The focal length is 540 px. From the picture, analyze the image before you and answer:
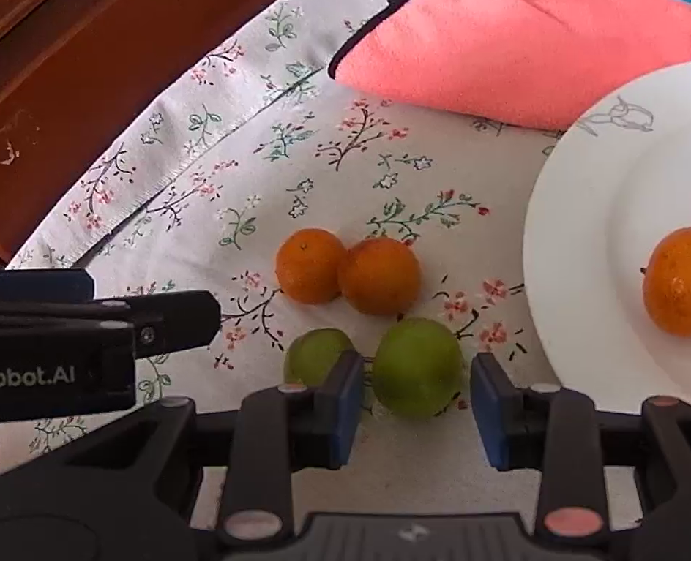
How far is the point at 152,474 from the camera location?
0.069 metres

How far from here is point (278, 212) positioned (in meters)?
0.277

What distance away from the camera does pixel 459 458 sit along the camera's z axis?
169 millimetres

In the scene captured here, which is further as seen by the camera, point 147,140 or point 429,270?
point 147,140

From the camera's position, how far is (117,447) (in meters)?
0.080

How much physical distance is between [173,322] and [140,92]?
257 millimetres

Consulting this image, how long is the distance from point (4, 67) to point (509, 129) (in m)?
0.318

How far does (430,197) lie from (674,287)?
0.408ft

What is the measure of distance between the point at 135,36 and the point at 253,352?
0.248m

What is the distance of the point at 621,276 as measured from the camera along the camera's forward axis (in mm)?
173

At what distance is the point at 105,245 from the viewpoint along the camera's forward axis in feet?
1.131

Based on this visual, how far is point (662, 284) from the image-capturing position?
143 millimetres

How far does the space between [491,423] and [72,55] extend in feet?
1.152

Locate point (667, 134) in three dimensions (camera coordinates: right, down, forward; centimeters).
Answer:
(13.4, -6.0, 19.3)

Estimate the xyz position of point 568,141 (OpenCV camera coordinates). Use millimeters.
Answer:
(91, -56, 204)

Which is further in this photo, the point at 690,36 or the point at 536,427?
the point at 690,36

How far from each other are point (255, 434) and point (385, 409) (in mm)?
117

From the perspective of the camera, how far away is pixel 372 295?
201 mm

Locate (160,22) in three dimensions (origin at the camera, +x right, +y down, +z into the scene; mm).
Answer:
(-136, -178, 340)

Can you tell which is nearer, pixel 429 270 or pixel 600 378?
pixel 600 378

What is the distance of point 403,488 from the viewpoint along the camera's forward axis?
17.2cm

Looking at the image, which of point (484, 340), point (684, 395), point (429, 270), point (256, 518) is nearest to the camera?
point (256, 518)

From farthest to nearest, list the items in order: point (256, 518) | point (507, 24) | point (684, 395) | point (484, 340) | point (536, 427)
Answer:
point (507, 24)
point (484, 340)
point (684, 395)
point (536, 427)
point (256, 518)
